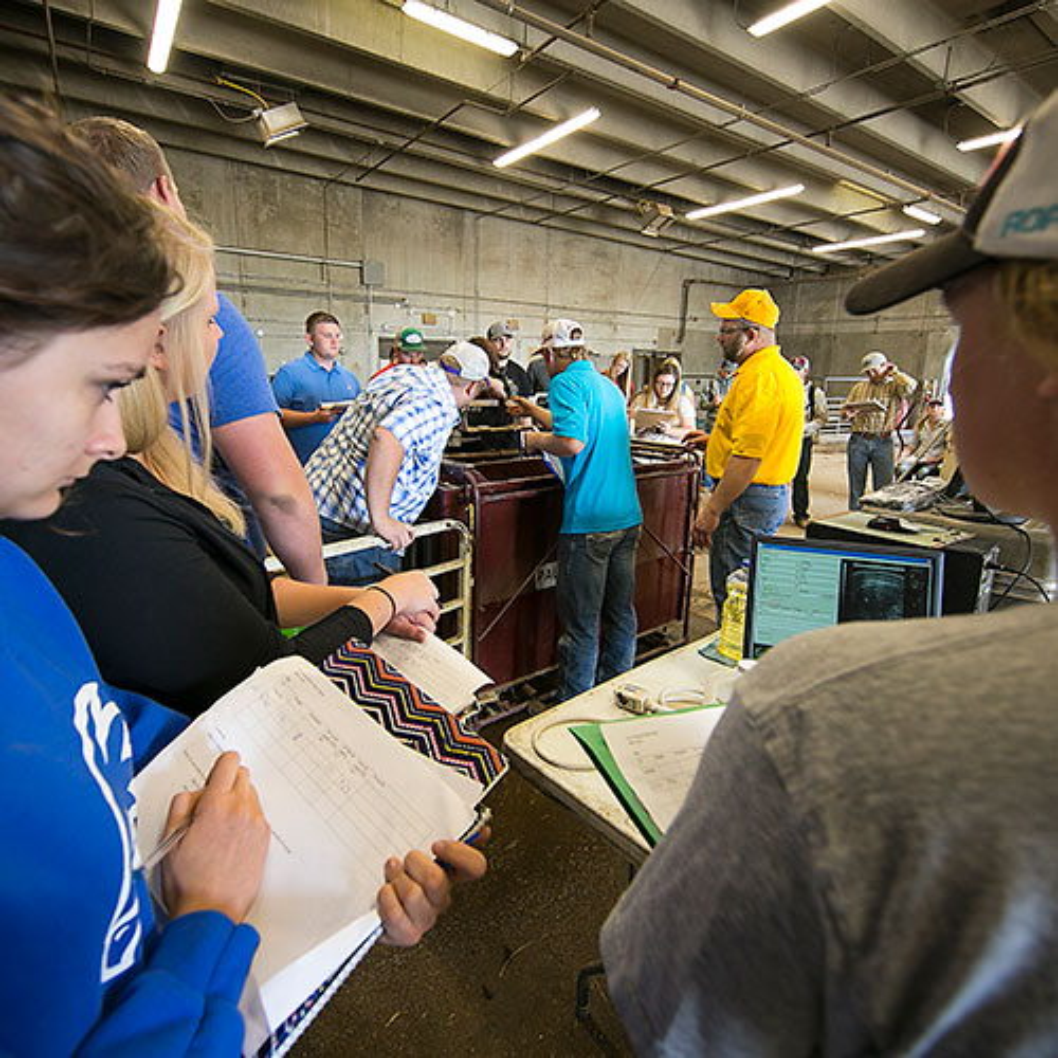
- Order the man wearing glasses at (750, 439) and the computer monitor by distance to the camera: which is closest? Format: JSON
- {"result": "computer monitor"}
- From the camera, how far is the chevron patterned folder at (411, 714) in m? Format: JSON
- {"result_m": 0.893}
